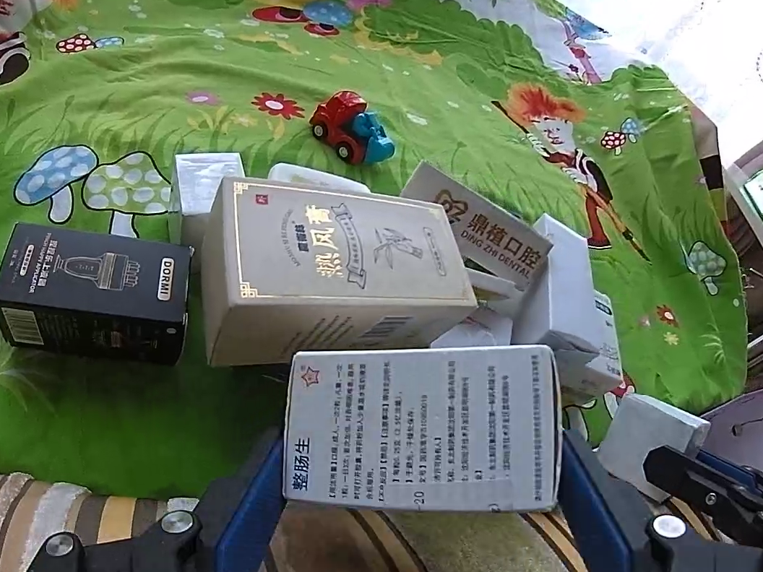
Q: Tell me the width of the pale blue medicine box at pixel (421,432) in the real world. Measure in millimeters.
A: 38
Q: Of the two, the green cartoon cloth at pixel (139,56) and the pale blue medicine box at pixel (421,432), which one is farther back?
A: green cartoon cloth
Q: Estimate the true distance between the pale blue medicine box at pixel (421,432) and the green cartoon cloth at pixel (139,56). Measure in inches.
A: 14.0
